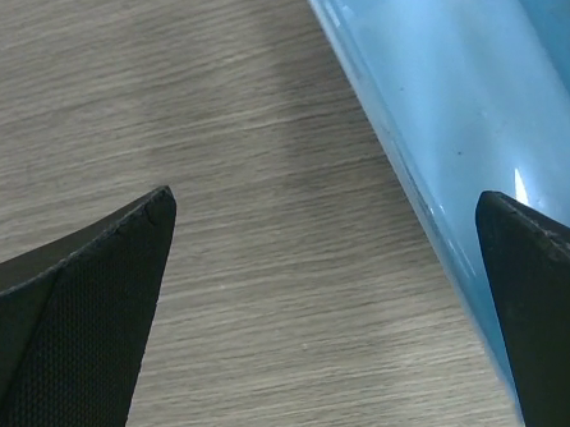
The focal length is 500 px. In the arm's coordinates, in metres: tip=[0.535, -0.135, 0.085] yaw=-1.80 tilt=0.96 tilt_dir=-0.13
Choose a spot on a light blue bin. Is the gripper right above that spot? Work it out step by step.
Light blue bin: pixel (499, 72)
Spot straight below the gripper: (353, 194)
Gap right in the picture: about 0.061 m
Gap up in the picture: about 0.051 m
Picture right, in the arm's axes = (cos(yaw), sin(yaw)) = (cos(-1.80), sin(-1.80)) = (-0.227, -0.974)
Picture up, in the arm's axes = (-sin(yaw), cos(yaw)) = (0.974, -0.227)
Move = gap right * picture right + gap up * picture up = 0.061 * (-0.227, -0.974) + 0.051 * (0.974, -0.227) = (0.036, -0.071) m
Goal = tip + move = (0.535, -0.135) + (0.036, -0.071) = (0.571, -0.206) m
Length of the move = sqrt(0.036^2 + (-0.071)^2) = 0.080 m
Lined up (within 0.02 m)? 0.080 >= 0.02, so no
